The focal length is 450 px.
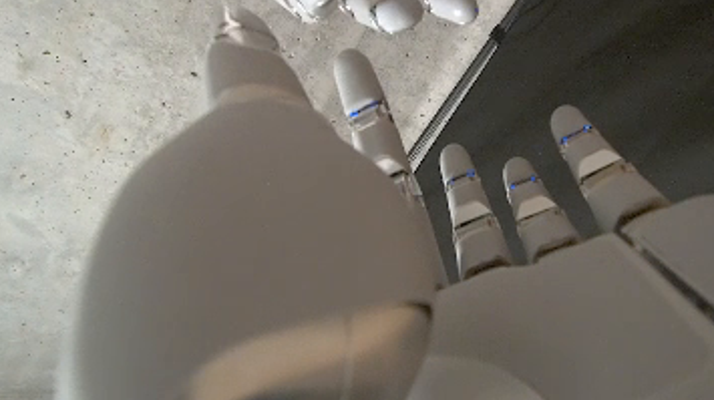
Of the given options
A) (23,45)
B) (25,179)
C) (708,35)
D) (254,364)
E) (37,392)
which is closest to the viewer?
(254,364)

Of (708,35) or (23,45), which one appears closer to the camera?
(708,35)

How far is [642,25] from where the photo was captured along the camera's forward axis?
1.689 feet

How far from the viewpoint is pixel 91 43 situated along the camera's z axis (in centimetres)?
72.0

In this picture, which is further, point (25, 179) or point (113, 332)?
point (25, 179)

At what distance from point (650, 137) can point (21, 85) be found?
87.1 cm

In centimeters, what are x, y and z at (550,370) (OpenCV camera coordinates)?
(2.6, 2.1, 5.7)

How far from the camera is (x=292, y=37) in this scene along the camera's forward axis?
2.529 feet

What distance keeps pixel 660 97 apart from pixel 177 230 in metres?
0.584

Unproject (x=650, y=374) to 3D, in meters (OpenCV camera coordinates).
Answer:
(0.037, 0.020, 0.052)

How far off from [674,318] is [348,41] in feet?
2.595

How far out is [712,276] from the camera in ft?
0.186

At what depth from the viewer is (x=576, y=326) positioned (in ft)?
0.196

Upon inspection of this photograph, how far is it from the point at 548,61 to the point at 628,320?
2.245 ft

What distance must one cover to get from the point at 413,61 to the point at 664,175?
0.502 metres

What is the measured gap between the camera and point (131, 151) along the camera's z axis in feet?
2.755

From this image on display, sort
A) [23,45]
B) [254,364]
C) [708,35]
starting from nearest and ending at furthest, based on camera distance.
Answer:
[254,364]
[708,35]
[23,45]

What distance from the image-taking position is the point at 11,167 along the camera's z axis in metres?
0.812

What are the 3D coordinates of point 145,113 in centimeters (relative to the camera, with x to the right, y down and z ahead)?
(-33.7, -13.5, 80.3)

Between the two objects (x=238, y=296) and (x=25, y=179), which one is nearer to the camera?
(x=238, y=296)

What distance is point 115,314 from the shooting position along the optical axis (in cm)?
5.1

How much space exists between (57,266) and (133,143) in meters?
0.285

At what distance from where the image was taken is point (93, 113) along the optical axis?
0.785m
